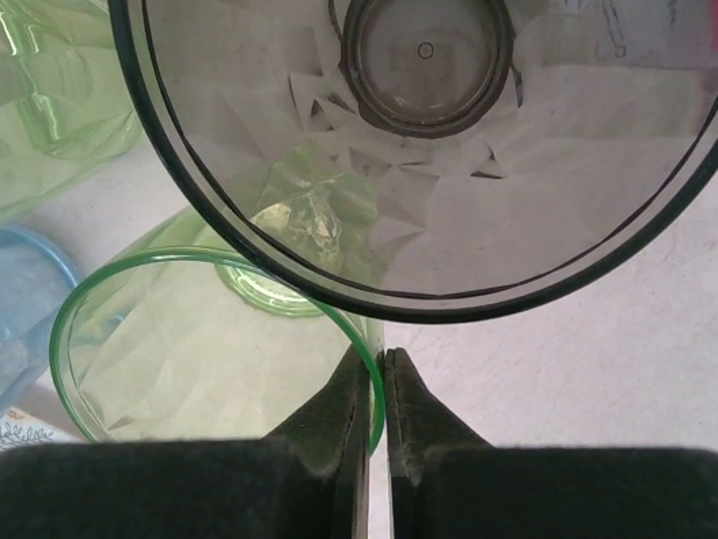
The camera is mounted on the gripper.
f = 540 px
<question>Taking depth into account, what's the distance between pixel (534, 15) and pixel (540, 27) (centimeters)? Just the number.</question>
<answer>0.6</answer>
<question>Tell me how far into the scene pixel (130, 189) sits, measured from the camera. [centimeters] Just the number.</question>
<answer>22.4</answer>
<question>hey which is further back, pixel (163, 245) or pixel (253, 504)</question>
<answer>pixel (163, 245)</answer>
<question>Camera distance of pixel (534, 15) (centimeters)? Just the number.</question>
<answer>17.8</answer>
